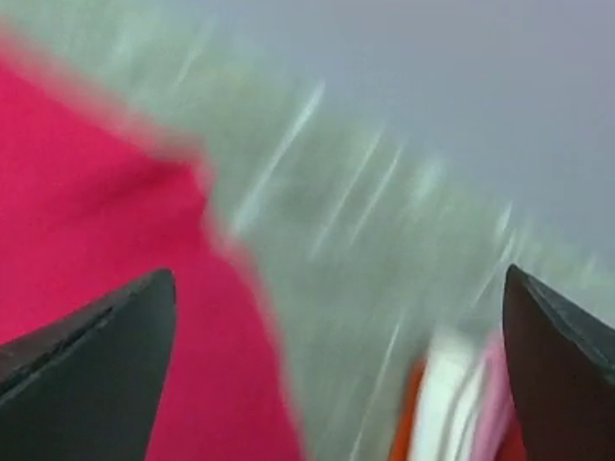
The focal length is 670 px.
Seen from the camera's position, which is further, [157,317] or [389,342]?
[389,342]

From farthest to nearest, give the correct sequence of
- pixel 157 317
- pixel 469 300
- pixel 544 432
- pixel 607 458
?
pixel 469 300, pixel 157 317, pixel 544 432, pixel 607 458

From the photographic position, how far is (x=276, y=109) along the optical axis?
1.197 feet

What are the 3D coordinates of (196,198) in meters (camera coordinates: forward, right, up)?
(0.329, -0.053, 0.016)

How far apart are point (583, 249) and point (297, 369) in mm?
242

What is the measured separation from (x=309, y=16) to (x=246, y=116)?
7.2 cm

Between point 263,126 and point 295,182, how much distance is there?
35mm

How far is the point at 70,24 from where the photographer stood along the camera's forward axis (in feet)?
1.013

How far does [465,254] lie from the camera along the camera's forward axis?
429mm

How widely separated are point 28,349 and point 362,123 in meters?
0.298

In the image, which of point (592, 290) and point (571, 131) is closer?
point (571, 131)

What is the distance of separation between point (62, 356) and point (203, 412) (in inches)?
8.73

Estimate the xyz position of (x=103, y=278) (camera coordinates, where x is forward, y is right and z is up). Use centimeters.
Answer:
(29.6, -8.7, -2.0)

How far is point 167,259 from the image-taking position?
1.032 ft

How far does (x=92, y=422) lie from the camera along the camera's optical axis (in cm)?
10.9

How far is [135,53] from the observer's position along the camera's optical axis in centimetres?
32.4

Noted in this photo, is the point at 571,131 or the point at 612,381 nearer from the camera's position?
the point at 612,381

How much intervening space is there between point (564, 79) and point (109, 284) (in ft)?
0.736

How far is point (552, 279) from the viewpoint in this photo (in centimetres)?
47.6

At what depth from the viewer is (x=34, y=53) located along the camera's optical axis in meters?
0.297

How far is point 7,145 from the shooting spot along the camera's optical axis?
0.285 metres

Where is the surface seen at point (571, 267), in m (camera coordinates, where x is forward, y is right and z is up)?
(0.487, 0.197, -0.028)

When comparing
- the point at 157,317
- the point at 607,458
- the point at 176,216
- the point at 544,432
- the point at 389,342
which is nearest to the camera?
the point at 607,458
